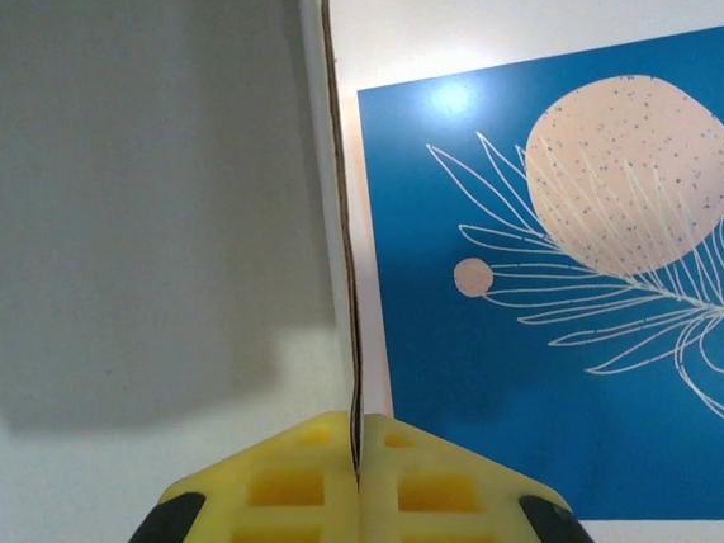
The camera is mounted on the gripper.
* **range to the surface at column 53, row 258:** 0.252 metres
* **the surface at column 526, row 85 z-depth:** 0.448 metres
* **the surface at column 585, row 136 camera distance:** 0.442 metres
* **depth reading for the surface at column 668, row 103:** 0.430 metres
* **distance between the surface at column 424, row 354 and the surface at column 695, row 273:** 0.245 metres
